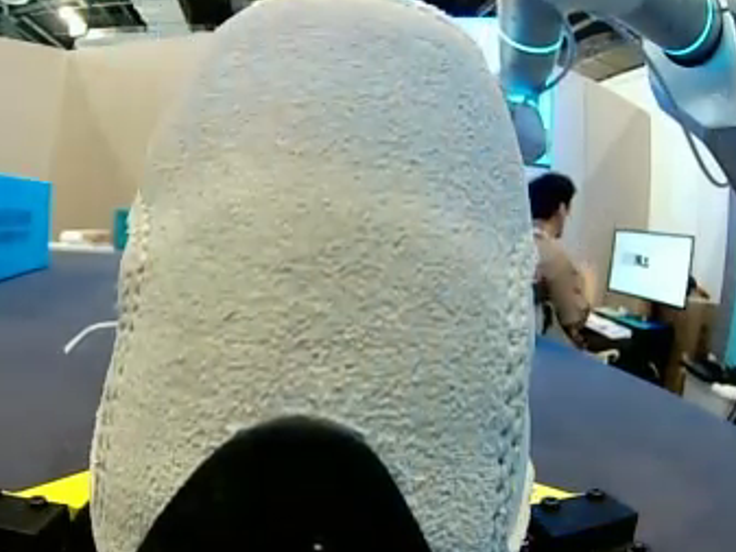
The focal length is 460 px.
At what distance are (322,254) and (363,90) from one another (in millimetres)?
23

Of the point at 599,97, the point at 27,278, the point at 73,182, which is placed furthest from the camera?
the point at 599,97

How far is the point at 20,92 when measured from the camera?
191.3 centimetres

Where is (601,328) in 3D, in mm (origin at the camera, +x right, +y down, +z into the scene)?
(1099, 227, 1953)

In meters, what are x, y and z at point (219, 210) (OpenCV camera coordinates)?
(-0.018, -0.008, 0.055)

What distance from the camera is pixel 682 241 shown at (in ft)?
6.373

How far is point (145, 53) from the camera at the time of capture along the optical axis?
7.207 feet

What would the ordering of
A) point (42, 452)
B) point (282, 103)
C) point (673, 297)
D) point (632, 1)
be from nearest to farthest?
point (282, 103) → point (42, 452) → point (632, 1) → point (673, 297)

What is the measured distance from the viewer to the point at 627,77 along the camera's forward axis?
3101 millimetres

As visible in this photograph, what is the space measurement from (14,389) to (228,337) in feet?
0.713

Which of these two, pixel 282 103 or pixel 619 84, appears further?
pixel 619 84

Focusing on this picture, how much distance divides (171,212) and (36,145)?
9.325ft

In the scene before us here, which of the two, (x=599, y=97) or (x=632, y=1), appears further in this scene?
(x=599, y=97)

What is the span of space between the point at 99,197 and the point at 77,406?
8.267ft

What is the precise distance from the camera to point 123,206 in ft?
7.515

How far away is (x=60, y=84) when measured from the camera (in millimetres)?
2121

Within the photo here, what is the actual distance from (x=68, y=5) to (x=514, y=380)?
646.2 centimetres

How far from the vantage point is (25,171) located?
2.047 metres

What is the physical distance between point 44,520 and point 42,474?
96 mm

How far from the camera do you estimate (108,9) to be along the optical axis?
4.474 m

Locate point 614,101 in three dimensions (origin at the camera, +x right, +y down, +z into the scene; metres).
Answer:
(1.578, -1.085, 2.456)

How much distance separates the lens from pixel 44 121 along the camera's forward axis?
209.1cm
